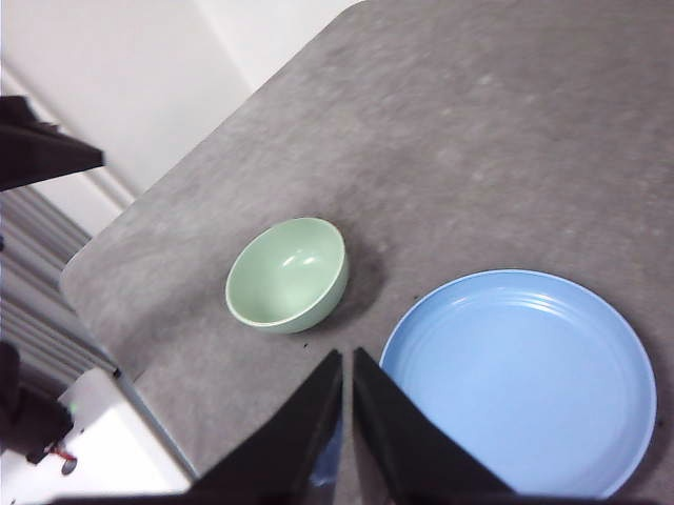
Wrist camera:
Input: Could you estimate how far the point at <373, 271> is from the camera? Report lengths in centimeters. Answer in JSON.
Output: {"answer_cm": 51.1}
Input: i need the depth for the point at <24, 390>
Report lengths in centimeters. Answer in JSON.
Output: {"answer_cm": 50.9}
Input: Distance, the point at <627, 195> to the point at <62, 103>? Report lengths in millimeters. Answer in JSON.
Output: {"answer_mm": 1372}
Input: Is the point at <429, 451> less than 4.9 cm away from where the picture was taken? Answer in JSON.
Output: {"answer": false}
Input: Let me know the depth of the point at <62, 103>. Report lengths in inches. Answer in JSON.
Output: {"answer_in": 50.7}
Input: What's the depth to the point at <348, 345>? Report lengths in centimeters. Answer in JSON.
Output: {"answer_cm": 46.4}
